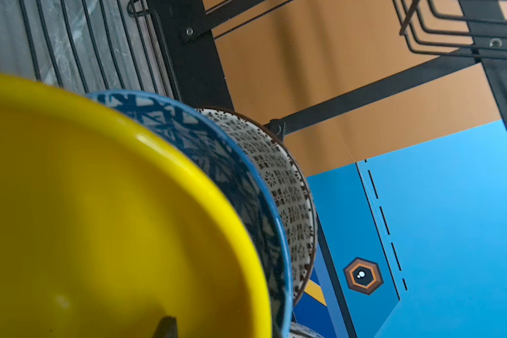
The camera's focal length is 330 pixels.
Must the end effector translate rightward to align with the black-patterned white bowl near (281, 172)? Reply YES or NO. YES
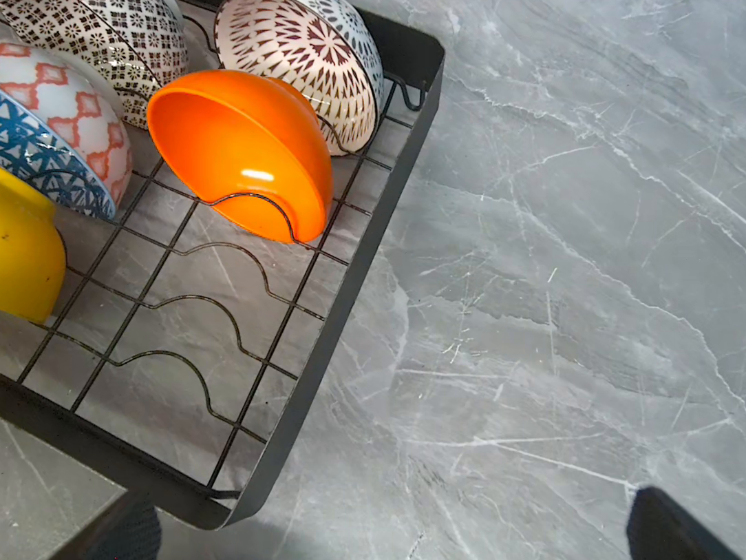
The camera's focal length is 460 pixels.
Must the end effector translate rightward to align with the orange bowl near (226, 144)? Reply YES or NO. NO
